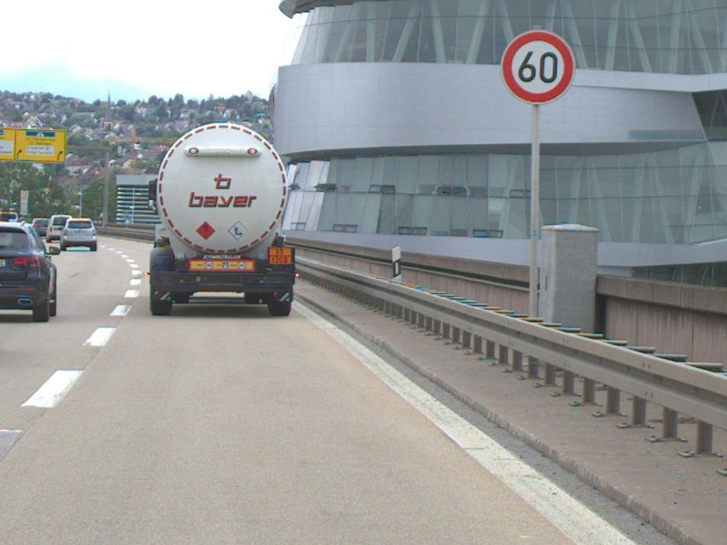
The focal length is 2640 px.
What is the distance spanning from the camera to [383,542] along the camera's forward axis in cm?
1327

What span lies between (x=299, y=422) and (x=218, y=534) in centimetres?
816

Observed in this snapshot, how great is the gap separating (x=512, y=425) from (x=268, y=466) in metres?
4.58

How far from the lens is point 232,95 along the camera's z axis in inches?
1781

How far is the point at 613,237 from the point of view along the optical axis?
2808cm

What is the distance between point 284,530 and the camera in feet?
45.5

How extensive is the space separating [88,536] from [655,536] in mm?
2927

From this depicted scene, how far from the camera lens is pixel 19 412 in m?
22.5

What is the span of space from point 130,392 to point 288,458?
23.2ft

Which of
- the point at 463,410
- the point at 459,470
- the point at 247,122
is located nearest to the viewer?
the point at 459,470

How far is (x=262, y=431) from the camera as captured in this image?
2079 cm

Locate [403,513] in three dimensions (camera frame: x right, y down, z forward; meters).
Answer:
(0.22, 1.34, 14.80)

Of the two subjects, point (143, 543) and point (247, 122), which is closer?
point (143, 543)

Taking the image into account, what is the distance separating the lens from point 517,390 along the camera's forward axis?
25.3 m

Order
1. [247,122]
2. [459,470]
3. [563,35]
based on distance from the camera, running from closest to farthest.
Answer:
1. [459,470]
2. [563,35]
3. [247,122]

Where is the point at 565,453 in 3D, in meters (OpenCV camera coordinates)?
(1.43, 1.27, 18.70)

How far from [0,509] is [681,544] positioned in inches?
151

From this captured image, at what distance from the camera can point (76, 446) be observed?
1907 cm

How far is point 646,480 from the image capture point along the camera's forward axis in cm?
1615

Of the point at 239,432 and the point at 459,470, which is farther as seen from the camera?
the point at 239,432

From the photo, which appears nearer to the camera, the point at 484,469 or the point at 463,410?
the point at 484,469

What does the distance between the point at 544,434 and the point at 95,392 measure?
6430 millimetres

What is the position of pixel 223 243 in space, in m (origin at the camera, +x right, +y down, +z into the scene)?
(-2.39, -0.49, 45.03)
